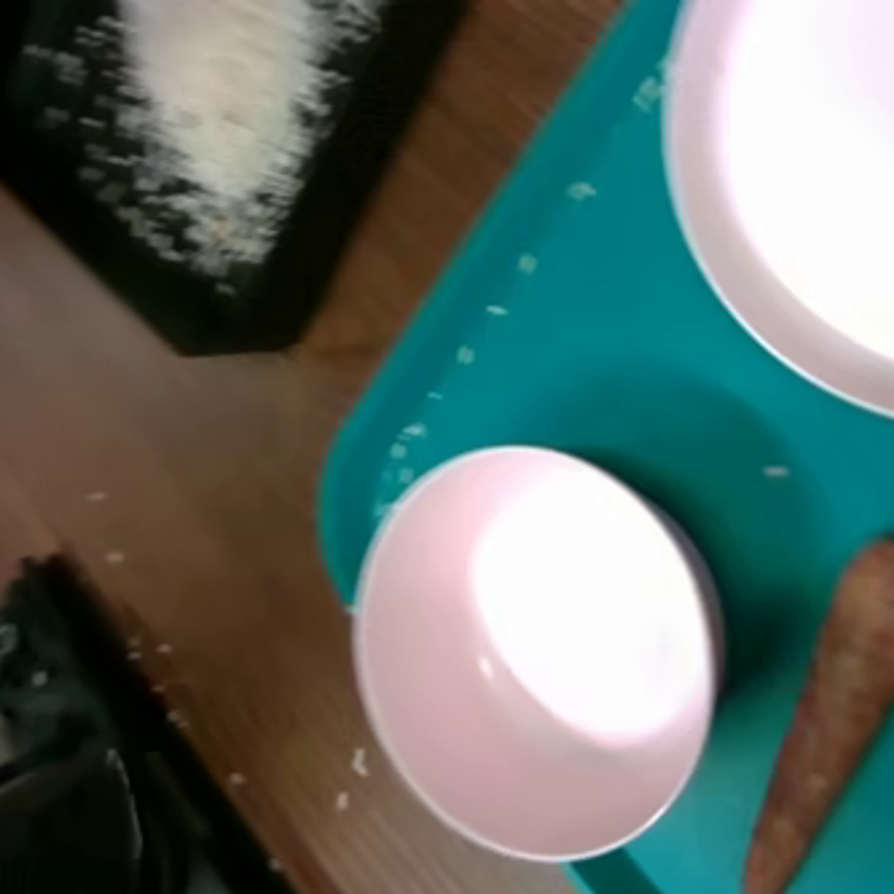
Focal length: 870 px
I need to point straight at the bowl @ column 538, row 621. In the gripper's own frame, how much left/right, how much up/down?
0.1 inches left, then 3.7 inches down.
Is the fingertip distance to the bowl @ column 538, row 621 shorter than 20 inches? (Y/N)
Y.
